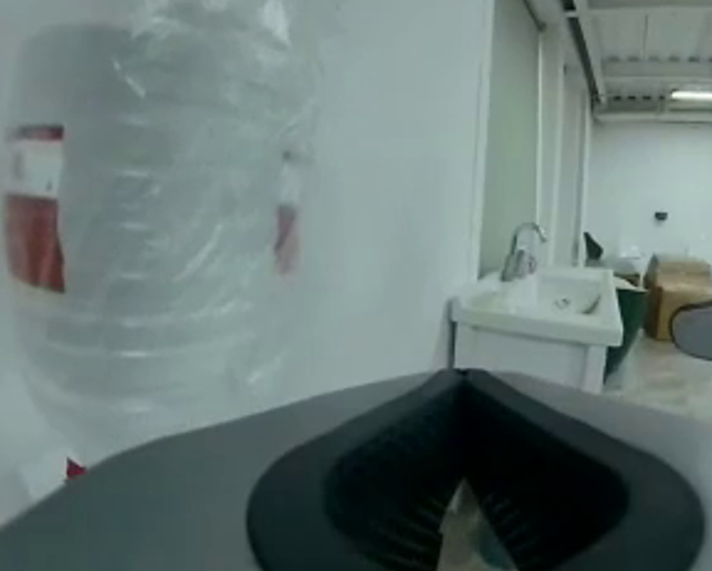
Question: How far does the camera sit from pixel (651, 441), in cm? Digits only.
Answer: 6.1

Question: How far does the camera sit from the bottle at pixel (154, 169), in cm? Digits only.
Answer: 21.7

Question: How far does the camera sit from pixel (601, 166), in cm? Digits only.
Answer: 429.0

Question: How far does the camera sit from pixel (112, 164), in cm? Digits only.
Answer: 20.5

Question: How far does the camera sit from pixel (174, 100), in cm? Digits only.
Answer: 21.2

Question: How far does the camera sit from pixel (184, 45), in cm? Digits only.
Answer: 20.6

